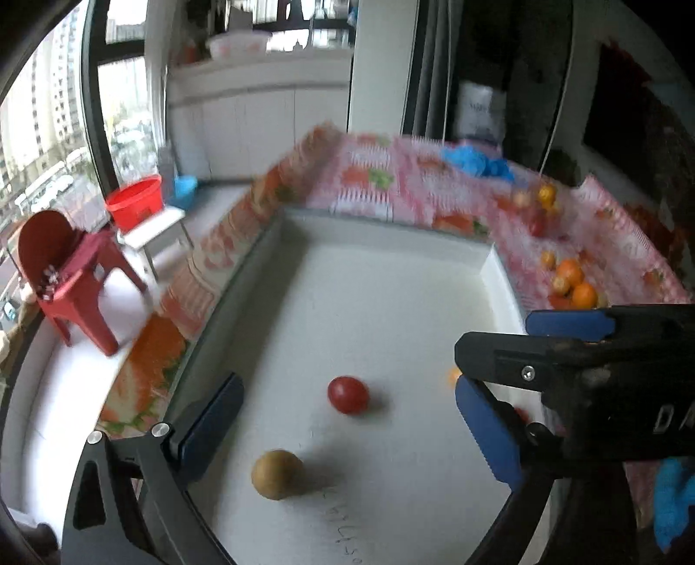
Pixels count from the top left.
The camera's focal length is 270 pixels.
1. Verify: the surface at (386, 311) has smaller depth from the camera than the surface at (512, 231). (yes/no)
Yes
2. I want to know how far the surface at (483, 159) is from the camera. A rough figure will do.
Depth: 473 mm.
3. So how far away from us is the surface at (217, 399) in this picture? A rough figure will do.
Maybe 83 mm.
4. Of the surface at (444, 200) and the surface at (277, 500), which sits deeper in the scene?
It's the surface at (444, 200).
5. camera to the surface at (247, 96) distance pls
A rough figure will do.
1075 mm.
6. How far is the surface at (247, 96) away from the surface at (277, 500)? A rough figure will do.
Around 1625 mm.
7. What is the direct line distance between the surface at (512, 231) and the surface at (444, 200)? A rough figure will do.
Approximately 110 mm.
